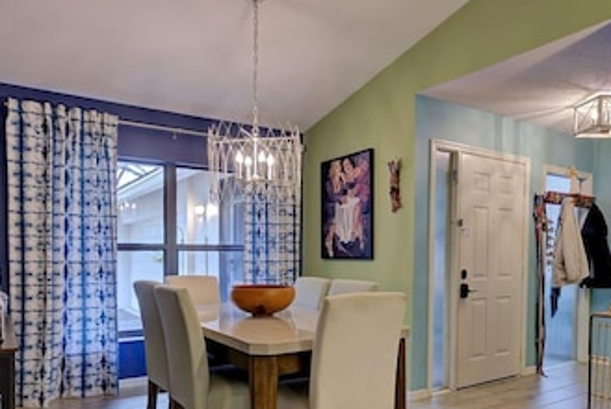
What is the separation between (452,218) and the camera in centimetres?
412

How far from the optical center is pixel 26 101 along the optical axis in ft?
12.4

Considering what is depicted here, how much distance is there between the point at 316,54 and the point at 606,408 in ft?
10.6

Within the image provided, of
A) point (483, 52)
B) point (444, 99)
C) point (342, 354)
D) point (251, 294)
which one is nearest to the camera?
point (342, 354)

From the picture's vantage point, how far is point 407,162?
154 inches

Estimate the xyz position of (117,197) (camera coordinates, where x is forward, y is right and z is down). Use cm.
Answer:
(411, -152, -3)

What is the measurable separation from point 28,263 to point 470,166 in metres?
3.51

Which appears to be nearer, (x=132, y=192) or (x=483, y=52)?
(x=483, y=52)

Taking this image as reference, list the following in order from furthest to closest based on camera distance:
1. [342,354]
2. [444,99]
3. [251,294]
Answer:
[444,99]
[251,294]
[342,354]

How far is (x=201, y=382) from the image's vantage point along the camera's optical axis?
2.36 m

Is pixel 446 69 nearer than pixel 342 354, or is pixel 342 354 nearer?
pixel 342 354

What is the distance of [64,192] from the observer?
3823 mm

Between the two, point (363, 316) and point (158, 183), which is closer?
point (363, 316)

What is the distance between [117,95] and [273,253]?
187 centimetres

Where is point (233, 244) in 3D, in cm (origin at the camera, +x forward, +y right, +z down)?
(478, -69, 41)

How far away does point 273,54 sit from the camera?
379cm

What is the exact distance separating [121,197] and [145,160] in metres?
0.38

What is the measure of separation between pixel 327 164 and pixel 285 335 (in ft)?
8.84

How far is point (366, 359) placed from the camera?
220 cm

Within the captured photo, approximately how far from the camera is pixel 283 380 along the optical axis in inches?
105

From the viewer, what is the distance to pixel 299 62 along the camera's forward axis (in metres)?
3.92

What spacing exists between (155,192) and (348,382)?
116 inches

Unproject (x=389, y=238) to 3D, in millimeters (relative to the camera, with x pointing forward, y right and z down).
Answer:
(4010, 674, 296)
